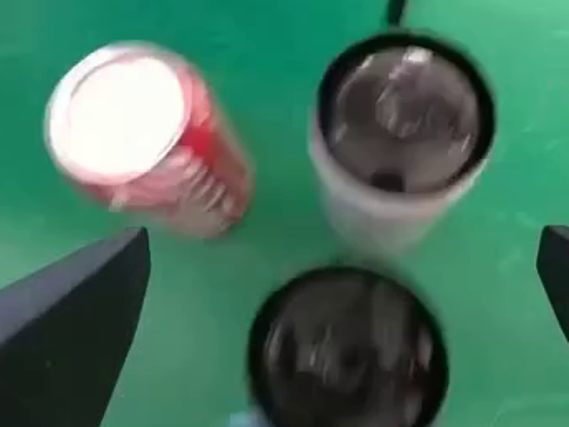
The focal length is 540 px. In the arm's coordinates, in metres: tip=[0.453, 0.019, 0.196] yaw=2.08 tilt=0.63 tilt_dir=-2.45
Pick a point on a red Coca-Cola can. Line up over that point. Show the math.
Red Coca-Cola can: at (141, 143)
Where the gripper would land: (377, 293)
Offset right in the picture ≈ -0.083 m
Offset up in the picture ≈ 0.050 m
Picture right, in the arm's axes = (cos(yaw), sin(yaw)) = (cos(2.08), sin(2.08)) = (-0.487, 0.873)
Picture up, in the arm's axes = (-sin(yaw), cos(yaw)) = (-0.873, -0.487)
Move = offset right × picture right + offset up × picture up = -0.083 × (-0.487, 0.873) + 0.050 × (-0.873, -0.487) = (-0.003, -0.097) m
Target = tip + move = (0.453, 0.019) + (-0.003, -0.097) = (0.450, -0.078) m
Length of the move = √((-0.003)² + (-0.097)²) = 0.097 m
Lined up before the move (within 0.02 m)? 0.097 ≥ 0.02, so no
